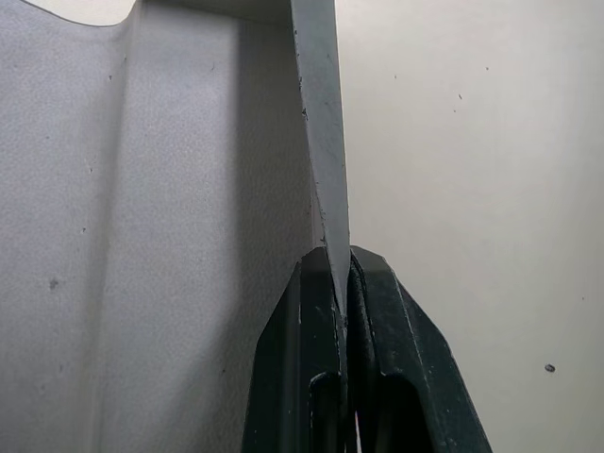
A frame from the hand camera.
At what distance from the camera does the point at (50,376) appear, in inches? 3.5 in
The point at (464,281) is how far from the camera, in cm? 11.4 cm
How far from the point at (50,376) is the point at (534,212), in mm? 146 mm
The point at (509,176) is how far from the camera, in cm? 12.5 cm
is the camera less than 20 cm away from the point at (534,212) Yes
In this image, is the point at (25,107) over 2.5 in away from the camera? Yes
